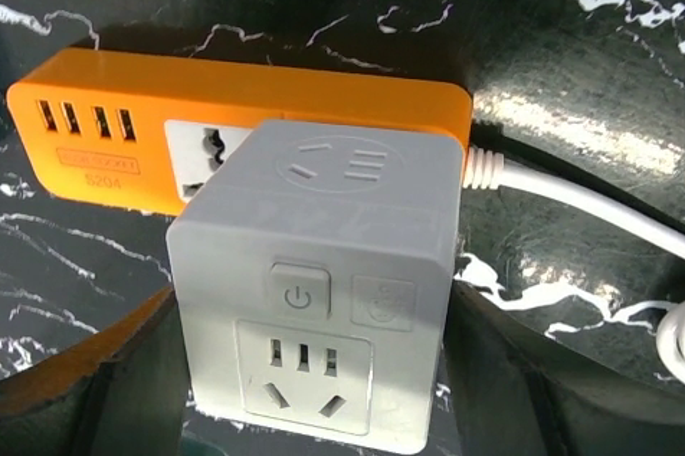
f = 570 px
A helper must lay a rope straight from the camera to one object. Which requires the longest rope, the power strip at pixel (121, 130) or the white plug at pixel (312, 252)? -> the power strip
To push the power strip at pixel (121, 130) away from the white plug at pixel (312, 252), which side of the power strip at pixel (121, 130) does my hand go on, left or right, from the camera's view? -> right
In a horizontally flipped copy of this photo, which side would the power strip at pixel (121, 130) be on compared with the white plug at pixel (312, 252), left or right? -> right
